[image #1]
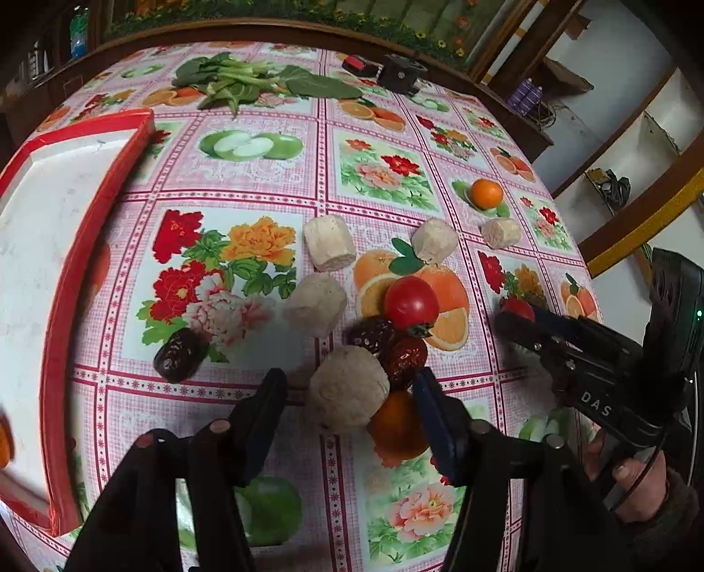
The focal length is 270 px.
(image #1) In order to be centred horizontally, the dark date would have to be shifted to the right.
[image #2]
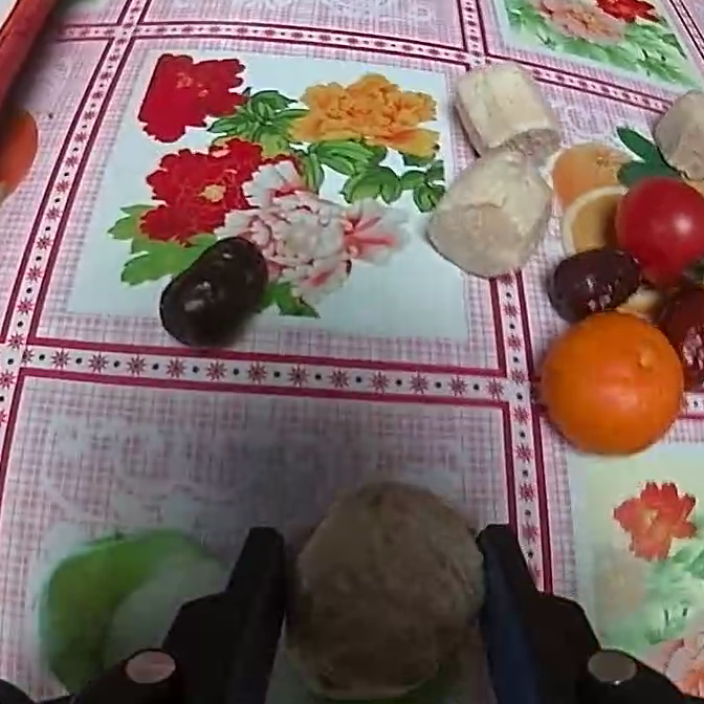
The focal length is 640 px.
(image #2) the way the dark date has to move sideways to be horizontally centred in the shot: right.
